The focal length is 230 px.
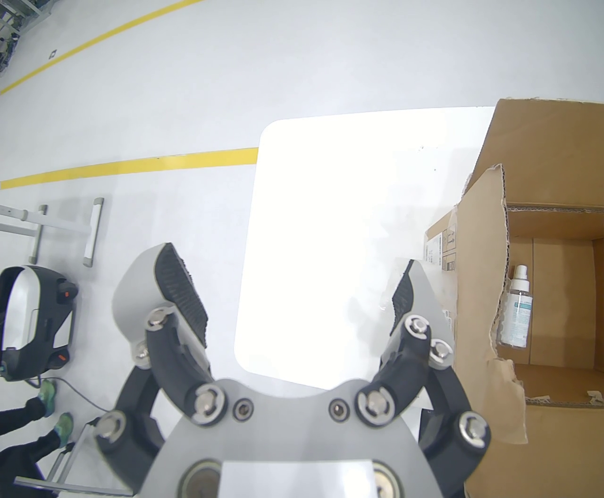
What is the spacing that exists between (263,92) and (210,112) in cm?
36.7

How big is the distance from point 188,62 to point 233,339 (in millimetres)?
1904

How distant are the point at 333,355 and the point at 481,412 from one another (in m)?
0.28

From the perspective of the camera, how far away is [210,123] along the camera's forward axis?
1.39m

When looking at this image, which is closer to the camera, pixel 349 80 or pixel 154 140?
pixel 349 80

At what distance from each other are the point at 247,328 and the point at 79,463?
1868 millimetres

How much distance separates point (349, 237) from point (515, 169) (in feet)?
0.91

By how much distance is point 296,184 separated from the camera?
518 mm

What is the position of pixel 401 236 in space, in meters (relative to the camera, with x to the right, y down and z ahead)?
(0.214, -0.030, 0.446)

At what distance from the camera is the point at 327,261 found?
18.72 inches

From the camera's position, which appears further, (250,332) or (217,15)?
(217,15)

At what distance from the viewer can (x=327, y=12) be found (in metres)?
1.31

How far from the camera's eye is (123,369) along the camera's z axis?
1278mm

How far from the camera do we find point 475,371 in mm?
195

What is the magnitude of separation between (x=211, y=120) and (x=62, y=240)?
1.44 m

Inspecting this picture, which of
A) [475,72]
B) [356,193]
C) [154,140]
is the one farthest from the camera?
[154,140]

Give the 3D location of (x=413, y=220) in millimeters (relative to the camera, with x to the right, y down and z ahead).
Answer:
(237, -62, 444)

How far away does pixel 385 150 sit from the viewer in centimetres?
47.7

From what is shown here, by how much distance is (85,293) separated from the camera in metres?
1.45

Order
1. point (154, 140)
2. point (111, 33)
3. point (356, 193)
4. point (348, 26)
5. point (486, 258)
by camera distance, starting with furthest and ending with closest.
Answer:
point (111, 33) → point (154, 140) → point (348, 26) → point (356, 193) → point (486, 258)

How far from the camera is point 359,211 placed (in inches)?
18.65

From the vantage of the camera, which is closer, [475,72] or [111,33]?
[475,72]

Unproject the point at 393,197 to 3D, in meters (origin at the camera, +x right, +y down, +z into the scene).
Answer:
(0.205, -0.112, 0.460)
